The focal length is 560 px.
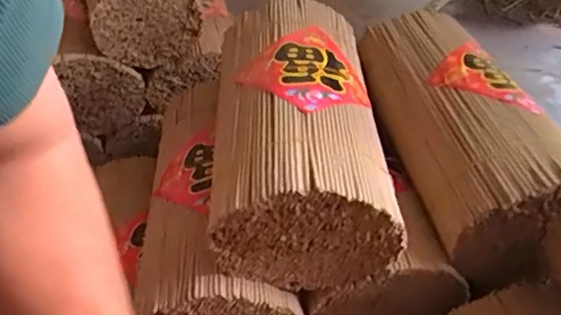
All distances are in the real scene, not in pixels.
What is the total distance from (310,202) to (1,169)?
0.646 feet

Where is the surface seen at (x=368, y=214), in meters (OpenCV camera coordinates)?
(0.064, 0.041, 0.408)

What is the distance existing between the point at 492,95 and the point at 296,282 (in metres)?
0.267

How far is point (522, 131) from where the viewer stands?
0.508 metres

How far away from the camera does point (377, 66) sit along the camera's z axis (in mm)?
643

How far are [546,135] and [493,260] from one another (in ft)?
0.397

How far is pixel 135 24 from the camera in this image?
2.301ft

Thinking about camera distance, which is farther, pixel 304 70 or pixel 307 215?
pixel 304 70

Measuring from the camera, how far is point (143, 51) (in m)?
0.731

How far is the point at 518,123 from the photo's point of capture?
0.518 m

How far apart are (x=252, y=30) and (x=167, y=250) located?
0.784ft

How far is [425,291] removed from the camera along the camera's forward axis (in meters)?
0.489

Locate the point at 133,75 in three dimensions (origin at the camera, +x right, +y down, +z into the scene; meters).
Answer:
(-0.193, -0.108, 0.746)

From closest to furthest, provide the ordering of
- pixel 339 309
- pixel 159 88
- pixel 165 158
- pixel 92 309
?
pixel 92 309
pixel 339 309
pixel 165 158
pixel 159 88

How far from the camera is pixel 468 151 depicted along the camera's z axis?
0.495 meters

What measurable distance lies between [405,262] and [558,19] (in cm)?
119.7

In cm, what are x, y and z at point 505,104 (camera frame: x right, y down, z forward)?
(21.6, -5.1, 53.7)

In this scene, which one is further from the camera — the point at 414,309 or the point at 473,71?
the point at 473,71

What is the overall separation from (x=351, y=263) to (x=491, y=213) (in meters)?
0.120

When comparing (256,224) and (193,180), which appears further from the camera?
(193,180)

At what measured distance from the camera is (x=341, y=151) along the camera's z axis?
0.450 meters

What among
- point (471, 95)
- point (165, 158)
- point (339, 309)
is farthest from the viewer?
point (165, 158)

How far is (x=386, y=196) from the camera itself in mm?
427
